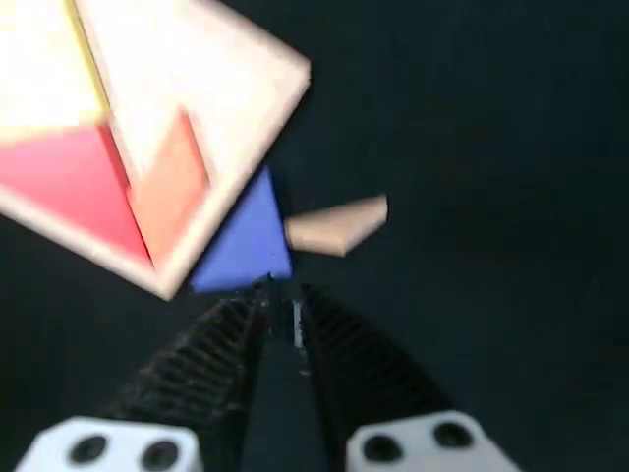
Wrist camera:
**If this shot were displayed mirrored, like a selfie preview, is the tan triangle near <335, 230> on the right or left of the red triangle near <69, 172>?**
left

**Suppose someone exchanges the positions of the red triangle near <69, 172> and the tan triangle near <335, 230>; where would the red triangle near <69, 172> sit relative to the tan triangle near <335, 230> in the photo, right or left?**
right

